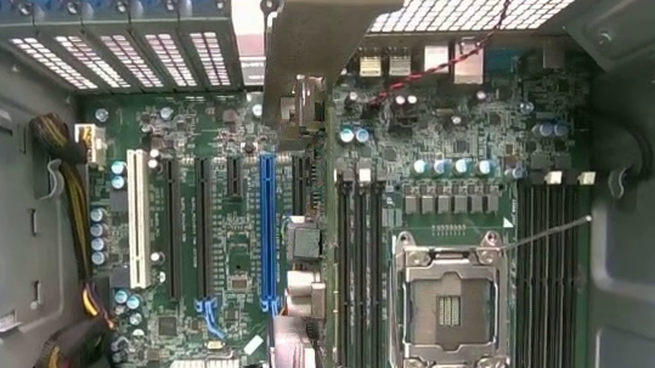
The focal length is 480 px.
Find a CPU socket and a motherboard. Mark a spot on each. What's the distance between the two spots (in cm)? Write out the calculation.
CPU socket: at (449, 300), depth ≈ 30.6 cm
Motherboard: at (429, 184), depth ≈ 30.4 cm
Gap in the image plane ≈ 7.6 cm
Depth gap = 30.6 − 30.4 = 0.2 cm
Total distance = √(gap in the image plane² + depth gap²) = √(7.6² + 0.2²) = 7.6 cm
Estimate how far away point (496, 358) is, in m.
0.31
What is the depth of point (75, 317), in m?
0.30
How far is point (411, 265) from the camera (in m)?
0.30
